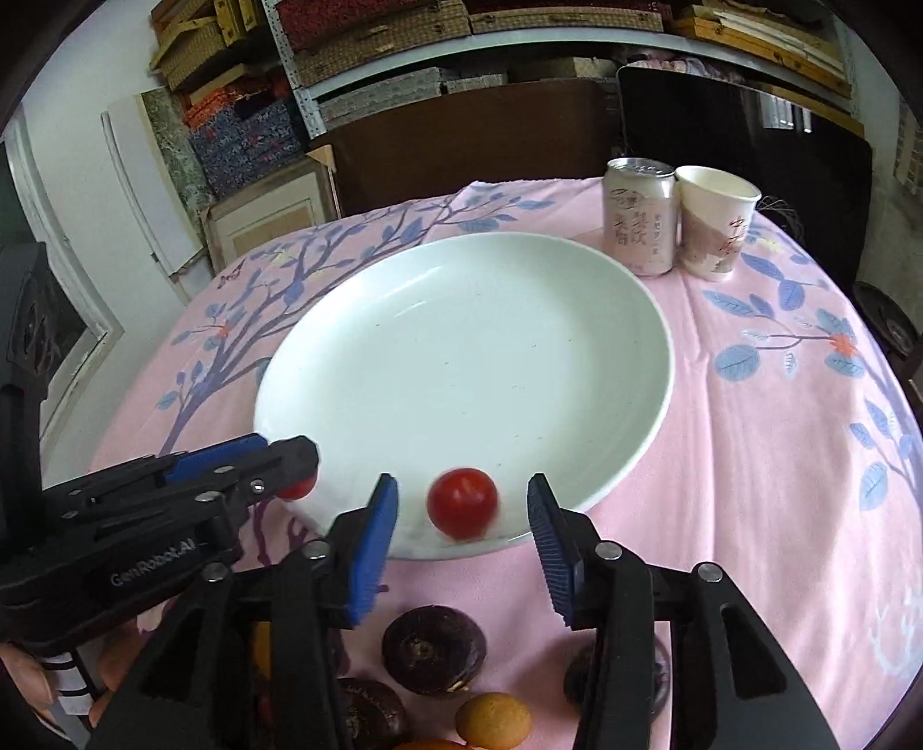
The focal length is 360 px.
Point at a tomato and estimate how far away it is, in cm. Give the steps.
Pixel: (462, 501)
Endpoints: (443, 532), (483, 472)
Span in the image = √((483 − 443)² + (532 − 472)²) = 72 px
Actual span ≈ 2.9 cm
Distance from the camera = focal length × actual span / span in the image = 360 × 2.9 / 72 = 14.5 cm
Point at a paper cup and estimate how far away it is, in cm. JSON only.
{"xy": [716, 201], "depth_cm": 17.8}
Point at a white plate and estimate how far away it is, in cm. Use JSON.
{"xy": [511, 355], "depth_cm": 22.1}
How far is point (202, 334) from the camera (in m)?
0.372
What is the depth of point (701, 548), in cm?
12.4
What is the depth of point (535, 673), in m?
0.111
